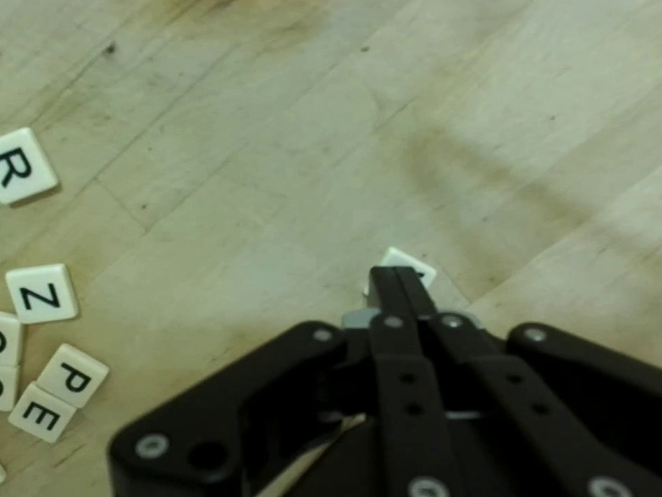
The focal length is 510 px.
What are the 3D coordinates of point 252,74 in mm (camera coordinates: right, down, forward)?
(-24, -52, 150)

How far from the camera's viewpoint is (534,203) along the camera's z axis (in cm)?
17.3

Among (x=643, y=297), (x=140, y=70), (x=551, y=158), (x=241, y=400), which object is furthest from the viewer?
(x=643, y=297)

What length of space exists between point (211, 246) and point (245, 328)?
0.107 ft

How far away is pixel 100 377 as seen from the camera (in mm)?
173

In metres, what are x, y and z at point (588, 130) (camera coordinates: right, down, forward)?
(0.081, -0.038, 0.167)

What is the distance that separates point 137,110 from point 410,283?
3.85 inches

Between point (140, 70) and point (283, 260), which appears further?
point (283, 260)

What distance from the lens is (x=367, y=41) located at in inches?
5.93

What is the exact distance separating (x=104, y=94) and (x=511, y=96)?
0.406ft

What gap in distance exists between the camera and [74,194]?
0.511ft

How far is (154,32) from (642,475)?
15.1 cm

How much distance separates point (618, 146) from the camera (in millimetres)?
170

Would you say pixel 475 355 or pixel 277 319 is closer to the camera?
pixel 475 355

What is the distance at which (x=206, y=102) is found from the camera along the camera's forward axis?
0.151 metres

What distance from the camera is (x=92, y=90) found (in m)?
0.147

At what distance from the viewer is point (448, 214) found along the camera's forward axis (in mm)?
171

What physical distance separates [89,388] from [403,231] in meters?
0.123

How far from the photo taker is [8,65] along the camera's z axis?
14.2 cm

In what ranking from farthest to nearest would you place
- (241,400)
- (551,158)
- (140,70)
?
(551,158), (140,70), (241,400)

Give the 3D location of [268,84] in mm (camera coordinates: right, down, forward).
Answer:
(-19, -49, 151)

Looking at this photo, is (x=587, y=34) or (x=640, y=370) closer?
(x=640, y=370)

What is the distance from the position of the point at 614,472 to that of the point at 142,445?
7.3cm
